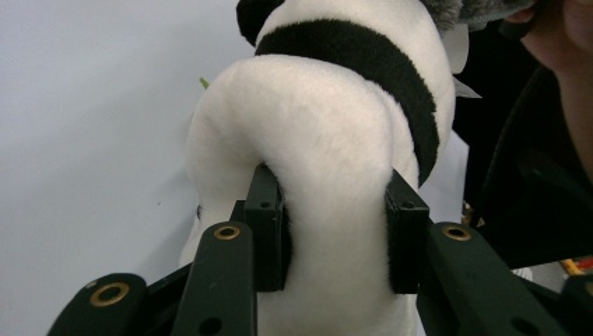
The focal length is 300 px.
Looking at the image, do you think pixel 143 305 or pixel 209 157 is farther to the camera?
pixel 209 157

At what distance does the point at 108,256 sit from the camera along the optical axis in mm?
166

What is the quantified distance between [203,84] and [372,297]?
238mm

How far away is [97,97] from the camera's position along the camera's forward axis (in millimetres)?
208

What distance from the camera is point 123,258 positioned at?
0.555ft

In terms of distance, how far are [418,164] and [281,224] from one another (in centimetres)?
7.2

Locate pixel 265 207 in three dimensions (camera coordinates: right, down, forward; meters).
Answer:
(-0.008, 0.010, 0.077)

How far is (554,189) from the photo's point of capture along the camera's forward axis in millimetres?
425

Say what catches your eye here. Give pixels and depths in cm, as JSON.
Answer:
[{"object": "panda", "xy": [329, 161], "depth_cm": 8.4}]

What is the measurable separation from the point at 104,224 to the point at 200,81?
0.148 meters

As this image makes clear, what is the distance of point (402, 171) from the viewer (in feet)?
0.366

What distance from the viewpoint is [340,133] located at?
0.084 m

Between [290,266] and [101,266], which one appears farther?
[101,266]

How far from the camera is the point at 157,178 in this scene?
20.3 centimetres

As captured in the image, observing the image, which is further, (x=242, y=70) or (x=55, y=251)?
(x=55, y=251)

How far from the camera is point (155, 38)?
26.4cm

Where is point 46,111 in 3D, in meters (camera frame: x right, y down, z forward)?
(-0.154, -0.035, 0.186)
